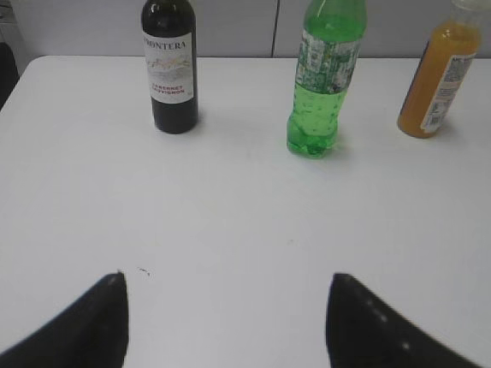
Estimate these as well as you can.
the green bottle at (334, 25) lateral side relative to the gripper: right
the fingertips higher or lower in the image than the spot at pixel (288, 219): lower
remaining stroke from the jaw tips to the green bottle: 0.33 m
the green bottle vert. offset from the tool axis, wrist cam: 0.08 m up
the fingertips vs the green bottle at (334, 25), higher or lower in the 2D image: lower
